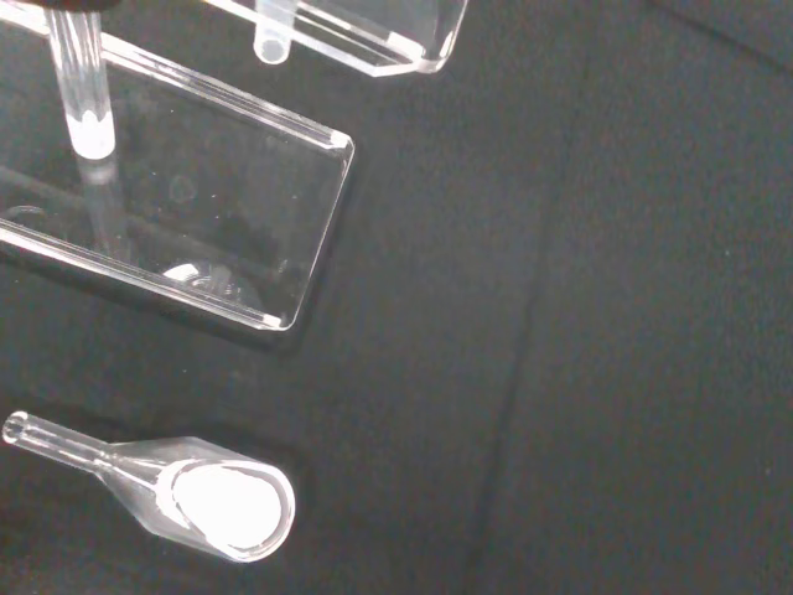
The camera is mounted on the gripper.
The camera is 30.7 cm above the table.
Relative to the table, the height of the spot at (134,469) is 1.7 cm.
